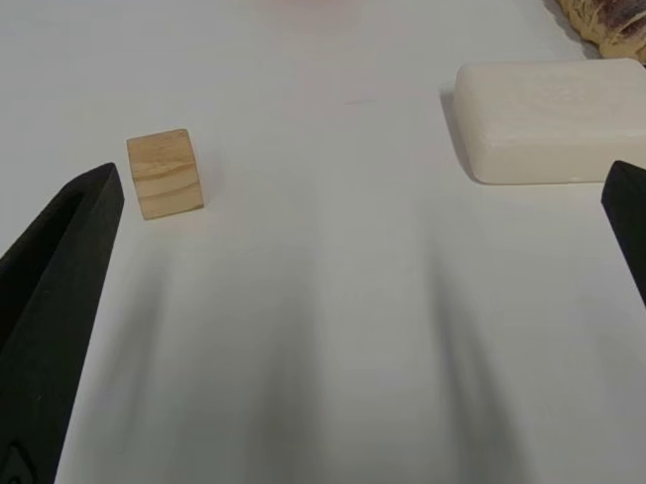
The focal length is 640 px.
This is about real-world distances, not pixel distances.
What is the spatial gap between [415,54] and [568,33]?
0.307 ft

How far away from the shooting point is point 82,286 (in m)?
0.101

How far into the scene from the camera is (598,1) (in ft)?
1.094

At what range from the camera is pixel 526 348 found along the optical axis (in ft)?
0.698

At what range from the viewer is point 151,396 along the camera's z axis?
0.203 meters

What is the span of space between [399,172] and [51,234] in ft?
0.650

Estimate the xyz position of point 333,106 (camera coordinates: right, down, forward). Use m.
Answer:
(0.005, -0.068, 0.316)

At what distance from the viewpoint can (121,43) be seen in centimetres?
36.7

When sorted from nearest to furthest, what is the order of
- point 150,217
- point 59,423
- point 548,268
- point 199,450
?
point 59,423, point 199,450, point 548,268, point 150,217

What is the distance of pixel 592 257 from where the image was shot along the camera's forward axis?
0.792ft

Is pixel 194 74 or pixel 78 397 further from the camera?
pixel 194 74

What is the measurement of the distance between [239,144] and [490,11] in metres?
0.194

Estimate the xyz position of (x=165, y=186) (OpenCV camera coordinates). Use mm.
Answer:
(-62, -22, 249)

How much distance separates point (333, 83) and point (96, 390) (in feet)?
0.646

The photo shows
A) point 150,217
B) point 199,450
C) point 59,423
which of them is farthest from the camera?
point 150,217

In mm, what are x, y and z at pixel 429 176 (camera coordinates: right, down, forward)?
(46, -29, 277)

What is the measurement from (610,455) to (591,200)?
0.371 ft

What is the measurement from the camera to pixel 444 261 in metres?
0.241

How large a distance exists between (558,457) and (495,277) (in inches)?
2.73

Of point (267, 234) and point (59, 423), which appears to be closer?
point (59, 423)

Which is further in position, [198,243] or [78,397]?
[198,243]

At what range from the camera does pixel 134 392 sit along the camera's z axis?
0.205 metres

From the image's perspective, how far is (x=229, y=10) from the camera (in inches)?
15.54
